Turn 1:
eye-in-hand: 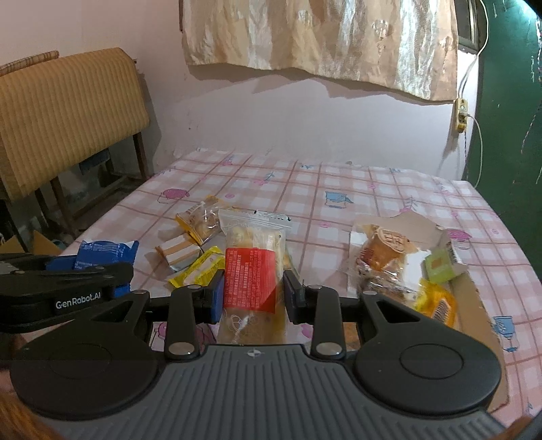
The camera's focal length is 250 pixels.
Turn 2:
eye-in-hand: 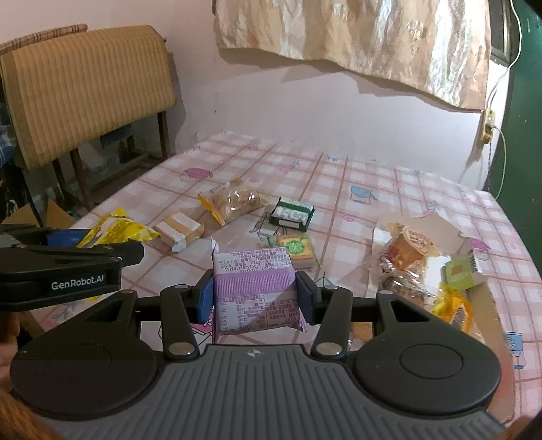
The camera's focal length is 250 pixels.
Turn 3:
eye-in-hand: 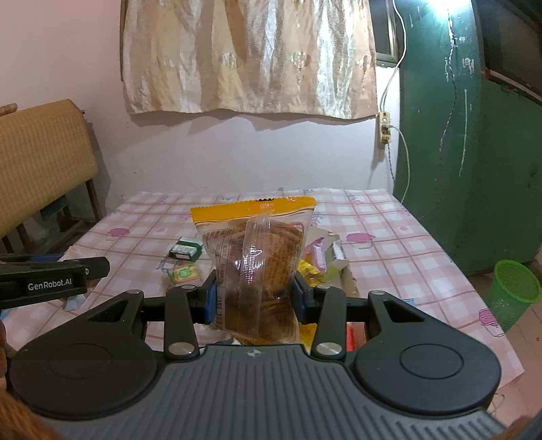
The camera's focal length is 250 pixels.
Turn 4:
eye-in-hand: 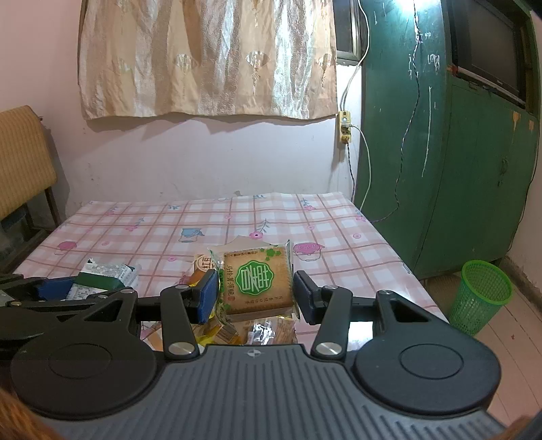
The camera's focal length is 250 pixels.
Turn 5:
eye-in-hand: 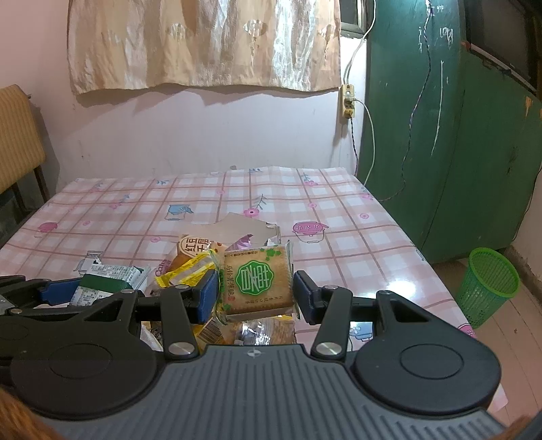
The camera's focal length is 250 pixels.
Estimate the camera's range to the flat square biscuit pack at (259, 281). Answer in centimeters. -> about 12.9 centimeters
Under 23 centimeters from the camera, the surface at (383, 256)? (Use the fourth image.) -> no
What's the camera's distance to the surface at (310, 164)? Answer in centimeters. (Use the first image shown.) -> about 61.9 centimeters
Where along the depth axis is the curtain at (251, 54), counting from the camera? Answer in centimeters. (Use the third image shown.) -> about 95.3 centimeters
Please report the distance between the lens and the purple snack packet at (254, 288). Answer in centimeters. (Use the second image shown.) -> about 11.7 centimeters
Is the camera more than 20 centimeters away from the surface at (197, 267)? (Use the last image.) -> yes
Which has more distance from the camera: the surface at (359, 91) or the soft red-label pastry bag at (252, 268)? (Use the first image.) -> the surface at (359, 91)
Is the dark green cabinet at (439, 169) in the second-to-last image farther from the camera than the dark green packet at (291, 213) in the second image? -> yes
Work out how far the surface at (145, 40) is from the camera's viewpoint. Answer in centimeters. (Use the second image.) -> about 79.1 centimeters
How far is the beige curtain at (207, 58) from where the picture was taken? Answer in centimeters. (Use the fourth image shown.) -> about 91.4 centimeters
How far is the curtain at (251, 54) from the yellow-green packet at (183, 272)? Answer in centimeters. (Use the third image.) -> about 98.1 centimeters
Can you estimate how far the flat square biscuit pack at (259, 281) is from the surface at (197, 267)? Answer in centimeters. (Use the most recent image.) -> about 16.3 centimeters
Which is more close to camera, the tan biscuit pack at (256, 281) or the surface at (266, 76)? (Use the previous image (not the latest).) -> the tan biscuit pack at (256, 281)
